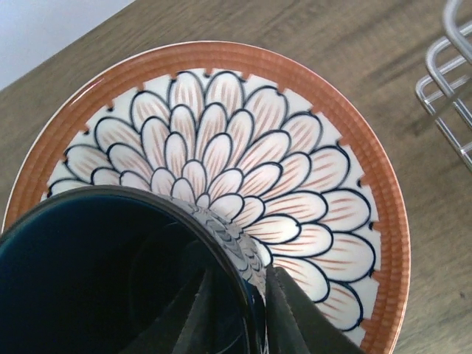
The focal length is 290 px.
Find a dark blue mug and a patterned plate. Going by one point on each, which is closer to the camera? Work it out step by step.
Dark blue mug: pixel (97, 261), depth ~ 11.8 cm
Patterned plate: pixel (228, 128), depth ~ 17.0 cm
Compare the depths: 11.8 < 17.0
Closer: dark blue mug
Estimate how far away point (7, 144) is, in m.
0.23
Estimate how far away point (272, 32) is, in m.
0.20
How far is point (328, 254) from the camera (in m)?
0.14
